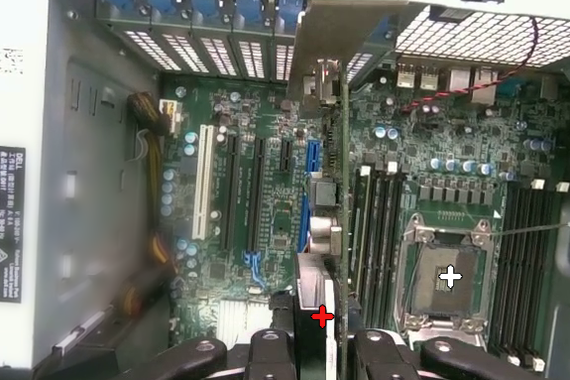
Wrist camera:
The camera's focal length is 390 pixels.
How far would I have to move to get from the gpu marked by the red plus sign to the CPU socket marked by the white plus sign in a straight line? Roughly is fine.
23 cm
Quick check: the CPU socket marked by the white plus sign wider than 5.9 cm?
yes
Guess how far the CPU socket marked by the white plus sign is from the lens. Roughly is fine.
32 cm
